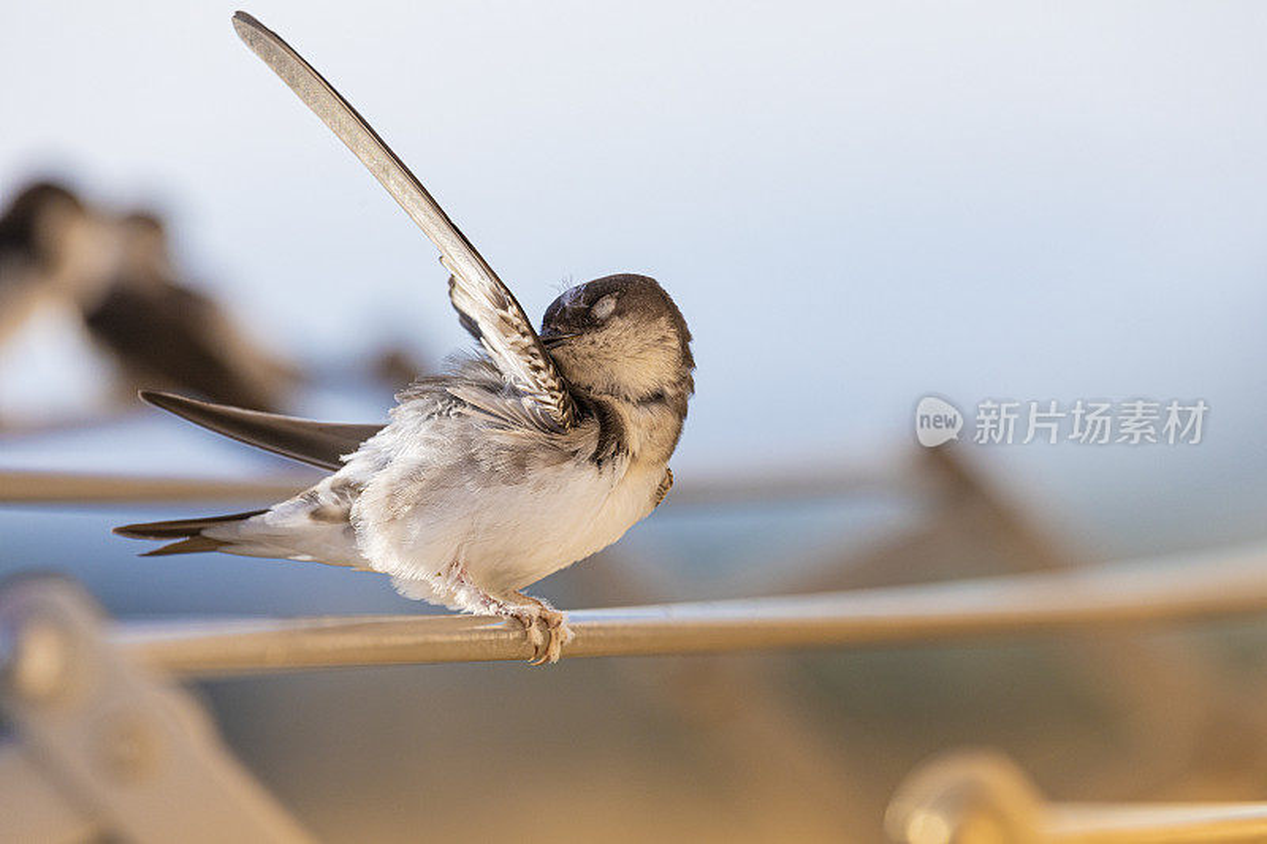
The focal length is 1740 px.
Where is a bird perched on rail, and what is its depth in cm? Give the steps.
Position in the image: (469, 426)
Opposite edges: (146, 398), (678, 436)
Size in pixels = √((678 − 146)² + (436 − 398)²) = 533 px
Physical size ≈ 9.3 cm
Depth = focal length × physical size ÷ size in pixels = 1740 × 9.3 ÷ 533 = 30.4 cm
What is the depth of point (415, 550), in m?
0.303
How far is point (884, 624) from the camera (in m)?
0.368
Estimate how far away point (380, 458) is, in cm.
31.2
